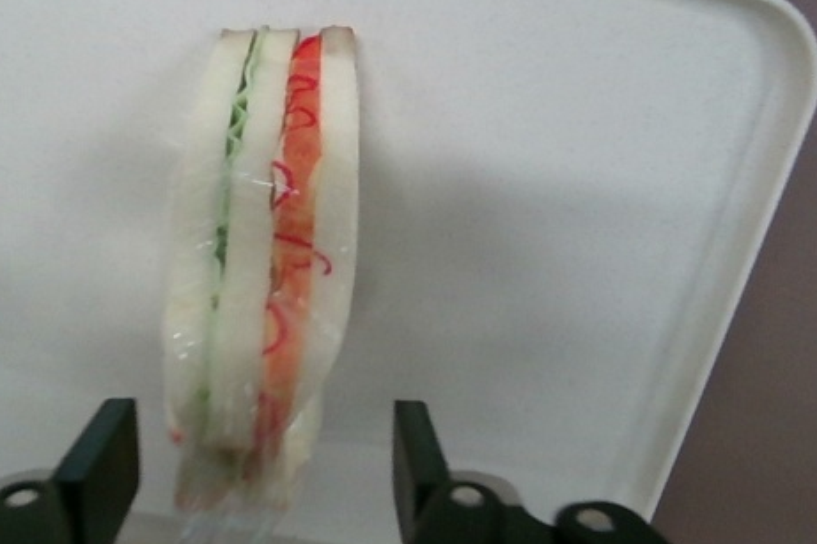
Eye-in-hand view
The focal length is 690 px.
**Question:** A hand reaching in from which edge of the photo is less likely to knock the sandwich, right or left?
**Answer:** right

**Question:** If the sandwich were pushed to the right in the image, would it end up nearer the photo's centre?
**Answer:** yes

